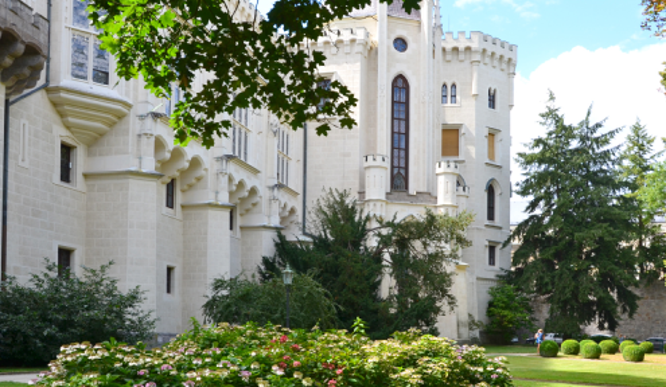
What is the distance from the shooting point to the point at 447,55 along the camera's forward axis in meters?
53.0

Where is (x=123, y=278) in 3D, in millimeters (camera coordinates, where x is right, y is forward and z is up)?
(-6144, 23073, -2501)

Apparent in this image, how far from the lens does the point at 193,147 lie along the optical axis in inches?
1101

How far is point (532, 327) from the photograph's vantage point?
1977 inches

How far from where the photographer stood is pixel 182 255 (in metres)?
29.6

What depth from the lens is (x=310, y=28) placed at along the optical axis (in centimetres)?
817

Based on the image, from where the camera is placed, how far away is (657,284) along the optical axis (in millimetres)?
54582

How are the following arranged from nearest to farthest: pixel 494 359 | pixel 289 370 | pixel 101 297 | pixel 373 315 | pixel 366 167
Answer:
pixel 289 370 < pixel 494 359 < pixel 101 297 < pixel 373 315 < pixel 366 167

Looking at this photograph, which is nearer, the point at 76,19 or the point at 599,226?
the point at 76,19

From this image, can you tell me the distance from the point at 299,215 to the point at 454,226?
11018mm

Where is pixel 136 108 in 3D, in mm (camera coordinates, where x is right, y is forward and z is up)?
(-6016, 24115, 2619)

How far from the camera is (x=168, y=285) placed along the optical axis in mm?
28463

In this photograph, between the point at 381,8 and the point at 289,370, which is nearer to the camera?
the point at 289,370

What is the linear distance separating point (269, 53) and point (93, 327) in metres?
12.5

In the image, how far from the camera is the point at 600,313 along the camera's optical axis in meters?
49.1

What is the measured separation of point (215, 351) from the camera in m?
9.34

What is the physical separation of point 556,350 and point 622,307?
45.6 ft

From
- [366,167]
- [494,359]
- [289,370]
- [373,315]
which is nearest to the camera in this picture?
[289,370]

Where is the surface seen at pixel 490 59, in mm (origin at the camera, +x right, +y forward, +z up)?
(10816, 53577, 9198)

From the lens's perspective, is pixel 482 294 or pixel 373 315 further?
pixel 482 294

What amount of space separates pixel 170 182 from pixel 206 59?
68.7 feet

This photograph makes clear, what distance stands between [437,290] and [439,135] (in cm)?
1817

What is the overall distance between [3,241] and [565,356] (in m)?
28.6
